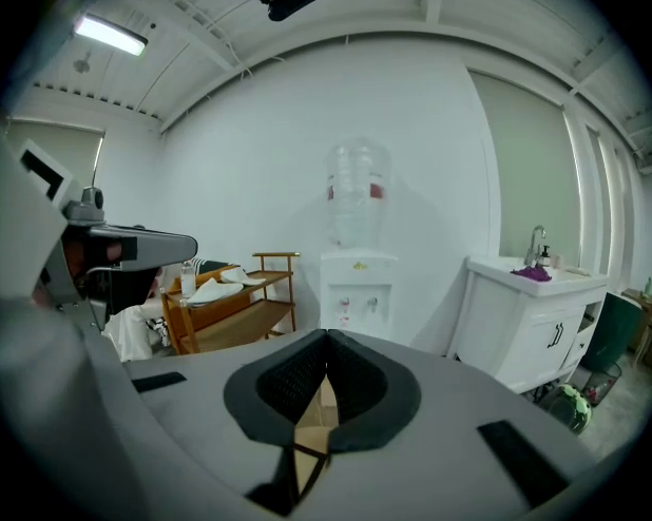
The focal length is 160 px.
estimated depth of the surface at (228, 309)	34.5 inches
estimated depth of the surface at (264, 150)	42.5 inches
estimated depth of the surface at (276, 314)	36.0 inches
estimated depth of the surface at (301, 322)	46.7 inches
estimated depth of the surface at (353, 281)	22.8 inches
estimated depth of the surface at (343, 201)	23.5 inches
